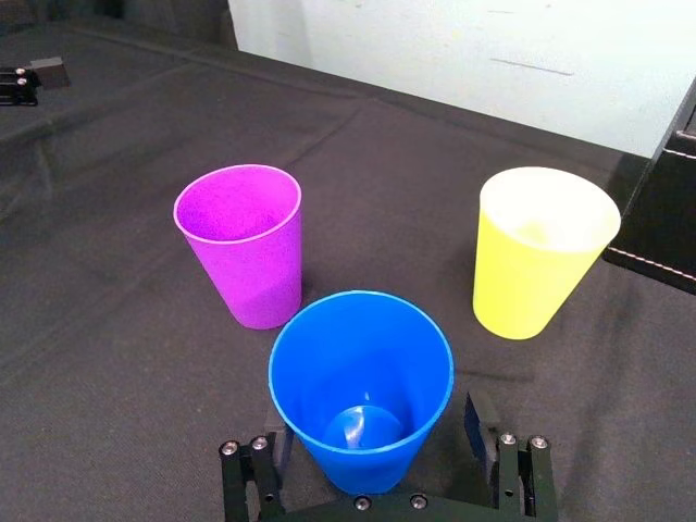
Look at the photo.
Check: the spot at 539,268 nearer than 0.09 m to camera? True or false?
False
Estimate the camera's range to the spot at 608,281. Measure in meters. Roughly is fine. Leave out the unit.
0.28
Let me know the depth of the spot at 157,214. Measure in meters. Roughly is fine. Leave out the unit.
0.34
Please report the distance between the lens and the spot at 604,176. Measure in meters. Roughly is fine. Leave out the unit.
0.35
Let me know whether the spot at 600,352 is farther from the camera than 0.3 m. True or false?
False
